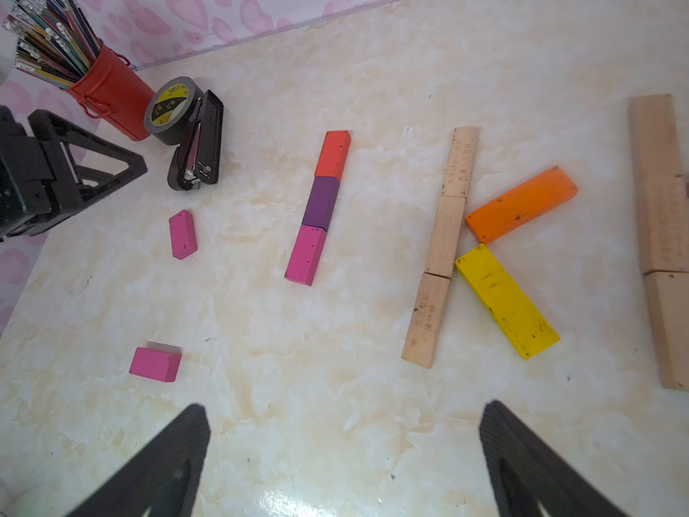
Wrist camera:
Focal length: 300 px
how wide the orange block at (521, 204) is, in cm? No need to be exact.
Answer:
3 cm.
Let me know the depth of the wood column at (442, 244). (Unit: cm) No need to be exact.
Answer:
28 cm.
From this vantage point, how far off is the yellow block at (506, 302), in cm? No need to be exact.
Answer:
25 cm.
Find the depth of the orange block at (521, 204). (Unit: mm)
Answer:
271 mm.
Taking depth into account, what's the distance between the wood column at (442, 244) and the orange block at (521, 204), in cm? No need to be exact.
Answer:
8 cm.
